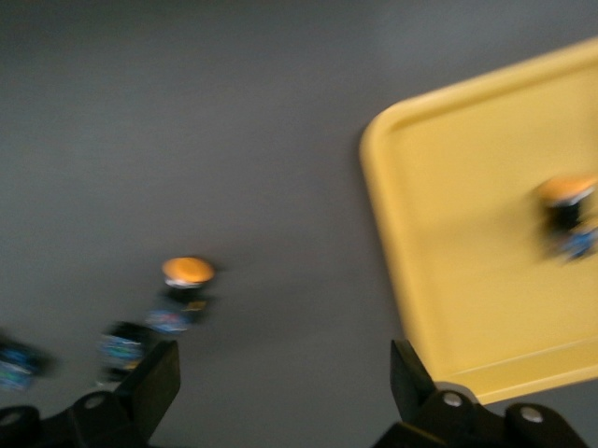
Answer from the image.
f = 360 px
| range to point (217, 163) | 36.2 centimetres |
| estimated 3D distance, point (180, 217) to point (411, 116) | 24.9 centimetres |
| more distant of point (411, 116) / point (180, 217) | point (180, 217) |
| farther from viewpoint point (110, 153) vs point (572, 399) | point (572, 399) |
| Euclidean point (110, 153)–point (217, 163) | 10.8 centimetres |
| proximity winner point (211, 126) vs point (226, 371) | point (211, 126) |
